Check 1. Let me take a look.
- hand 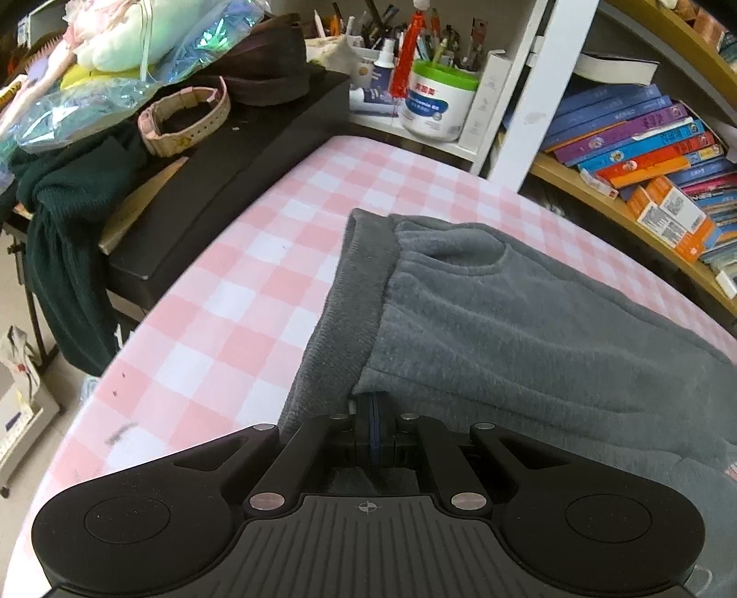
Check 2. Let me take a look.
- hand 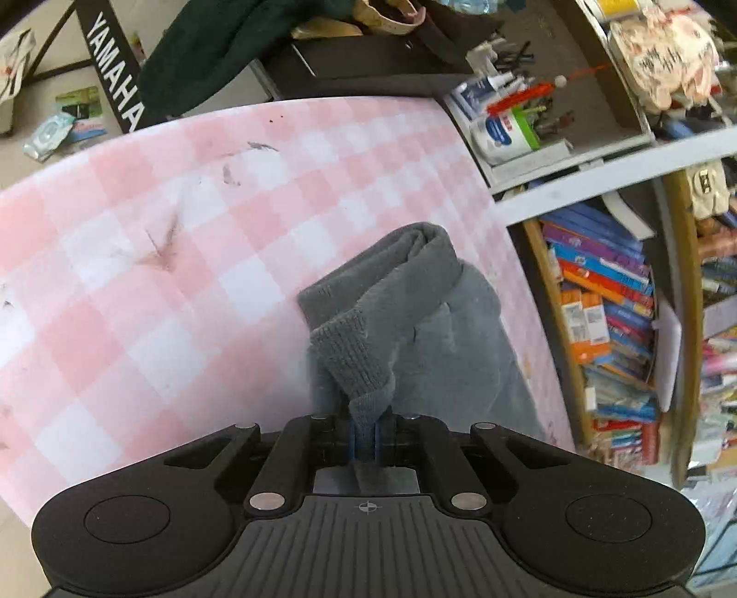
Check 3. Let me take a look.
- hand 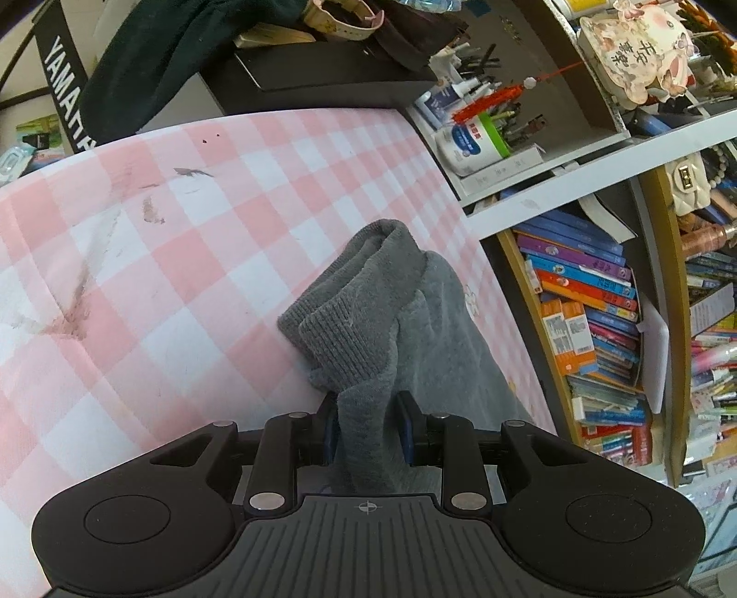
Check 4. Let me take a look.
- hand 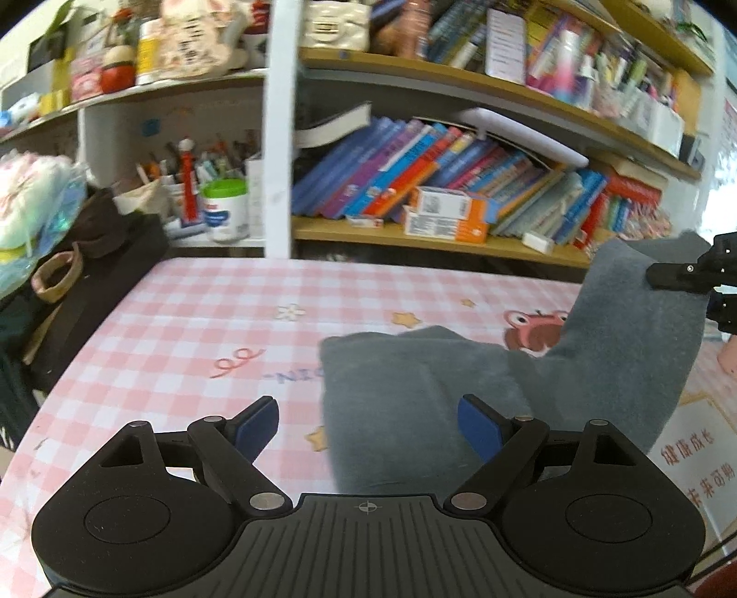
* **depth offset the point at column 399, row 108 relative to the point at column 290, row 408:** 26.8 cm
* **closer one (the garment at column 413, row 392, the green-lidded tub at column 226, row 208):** The garment
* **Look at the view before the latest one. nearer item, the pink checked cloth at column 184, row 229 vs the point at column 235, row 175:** The pink checked cloth at column 184, row 229
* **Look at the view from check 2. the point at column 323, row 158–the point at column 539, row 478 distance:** 21.3 cm
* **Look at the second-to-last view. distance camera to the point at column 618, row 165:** 34.7 cm
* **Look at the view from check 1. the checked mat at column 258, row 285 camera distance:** 20.5 cm
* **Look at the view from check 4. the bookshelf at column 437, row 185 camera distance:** 57.2 cm
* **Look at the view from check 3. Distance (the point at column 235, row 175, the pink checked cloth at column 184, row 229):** 4.9 cm
